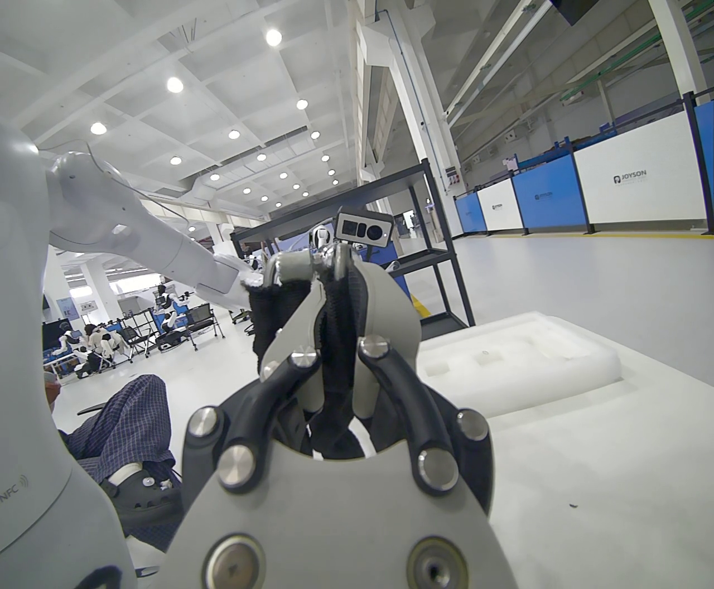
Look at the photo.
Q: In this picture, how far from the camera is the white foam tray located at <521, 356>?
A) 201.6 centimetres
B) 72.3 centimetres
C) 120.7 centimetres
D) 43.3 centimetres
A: D
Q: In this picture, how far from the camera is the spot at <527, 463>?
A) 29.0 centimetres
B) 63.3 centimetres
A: A
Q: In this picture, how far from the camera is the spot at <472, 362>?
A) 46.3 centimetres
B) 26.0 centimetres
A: A
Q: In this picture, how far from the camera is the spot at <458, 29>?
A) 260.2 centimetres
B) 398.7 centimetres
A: B
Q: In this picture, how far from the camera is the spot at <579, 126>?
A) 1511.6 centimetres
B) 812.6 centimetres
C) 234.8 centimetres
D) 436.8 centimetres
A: D
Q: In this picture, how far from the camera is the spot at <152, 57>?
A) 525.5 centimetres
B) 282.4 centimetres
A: B
